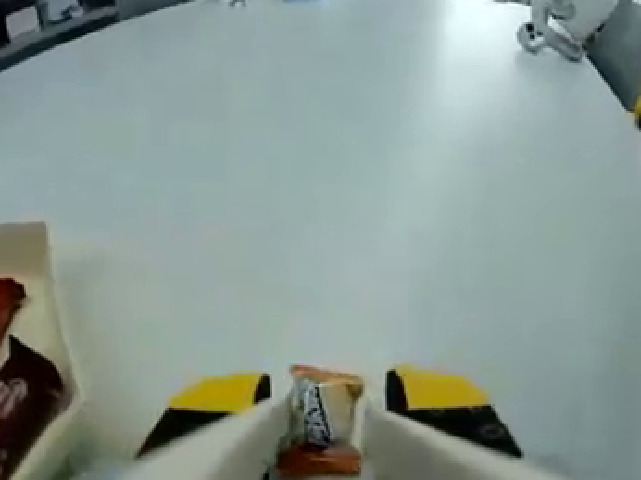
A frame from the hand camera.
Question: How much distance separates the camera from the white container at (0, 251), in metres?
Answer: Close to 0.166 metres.

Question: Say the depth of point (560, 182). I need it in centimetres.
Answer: 24.8 centimetres from the camera.

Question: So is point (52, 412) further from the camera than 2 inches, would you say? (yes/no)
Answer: Yes

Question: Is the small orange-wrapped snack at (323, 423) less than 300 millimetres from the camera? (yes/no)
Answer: Yes

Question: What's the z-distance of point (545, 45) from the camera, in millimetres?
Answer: Depth: 538 millimetres.

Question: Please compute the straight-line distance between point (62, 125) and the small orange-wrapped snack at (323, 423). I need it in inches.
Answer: Best guess: 15.6 inches.

